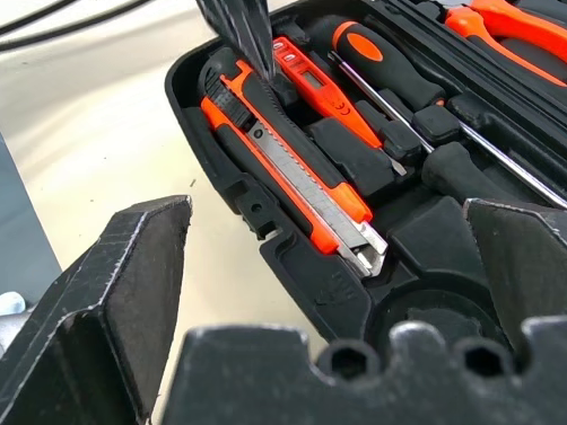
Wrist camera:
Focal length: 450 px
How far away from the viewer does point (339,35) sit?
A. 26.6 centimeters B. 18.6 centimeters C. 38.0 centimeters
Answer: A
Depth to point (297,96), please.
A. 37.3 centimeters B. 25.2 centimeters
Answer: B
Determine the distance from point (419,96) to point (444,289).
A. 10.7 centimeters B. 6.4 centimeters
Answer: A
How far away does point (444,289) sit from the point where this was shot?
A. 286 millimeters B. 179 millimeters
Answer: B
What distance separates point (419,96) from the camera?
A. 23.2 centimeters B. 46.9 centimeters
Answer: A
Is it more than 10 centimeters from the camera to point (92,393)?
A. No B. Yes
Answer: A
